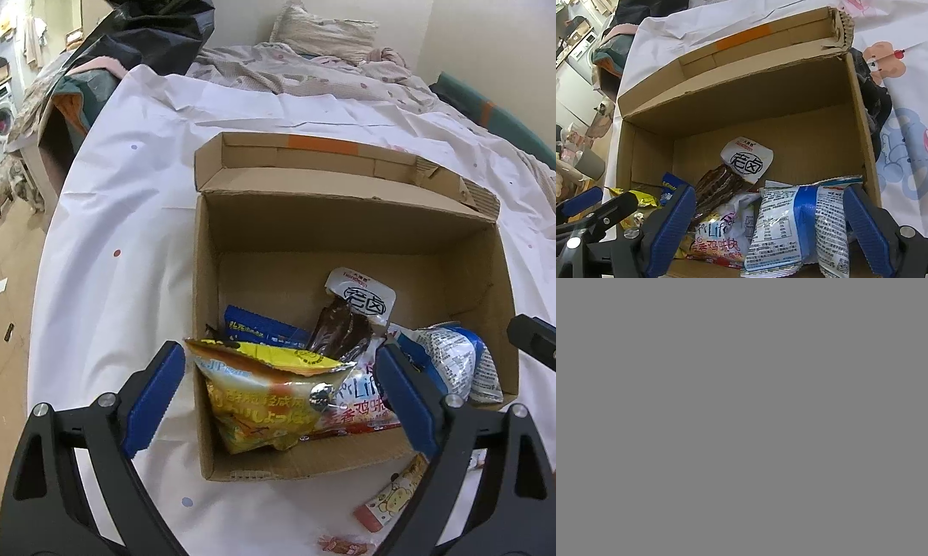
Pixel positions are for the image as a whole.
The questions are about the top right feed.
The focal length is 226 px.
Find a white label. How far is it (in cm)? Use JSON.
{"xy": [747, 159], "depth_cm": 25.8}
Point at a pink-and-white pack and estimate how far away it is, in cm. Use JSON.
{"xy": [719, 235], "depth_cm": 20.5}
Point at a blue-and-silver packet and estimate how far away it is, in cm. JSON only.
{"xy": [800, 231], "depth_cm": 15.2}
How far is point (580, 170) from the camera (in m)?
1.18
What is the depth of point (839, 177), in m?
0.21
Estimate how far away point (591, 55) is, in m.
1.99
